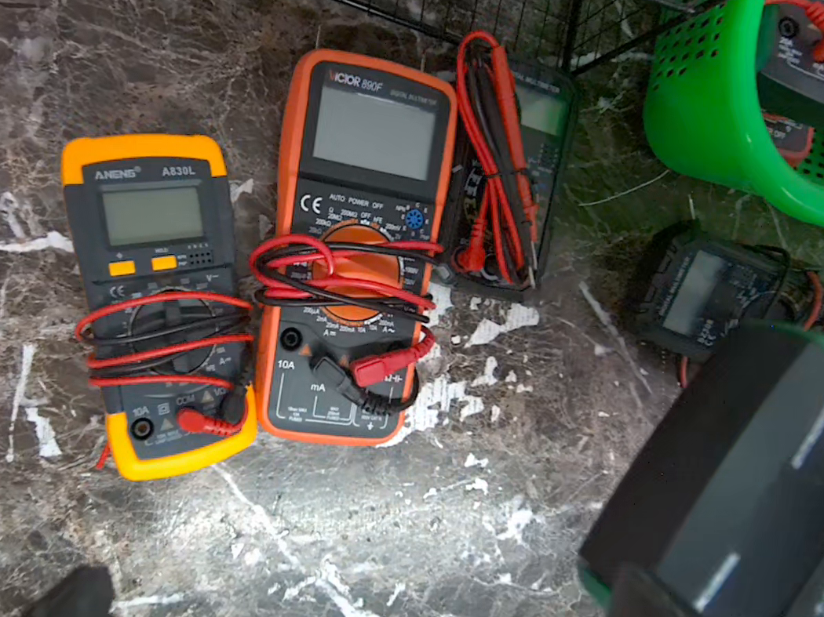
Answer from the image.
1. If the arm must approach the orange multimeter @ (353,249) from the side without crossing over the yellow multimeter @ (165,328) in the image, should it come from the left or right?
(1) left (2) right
2
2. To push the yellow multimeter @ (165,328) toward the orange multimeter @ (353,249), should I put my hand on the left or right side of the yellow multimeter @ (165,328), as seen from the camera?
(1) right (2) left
2
